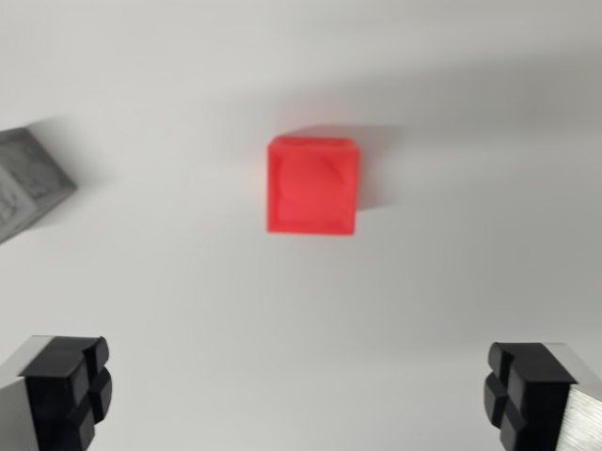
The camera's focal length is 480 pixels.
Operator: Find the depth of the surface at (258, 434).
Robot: 39.7 cm.
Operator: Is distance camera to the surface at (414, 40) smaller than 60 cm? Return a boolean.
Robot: True
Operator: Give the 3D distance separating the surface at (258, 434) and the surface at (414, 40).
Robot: 32.4 cm.
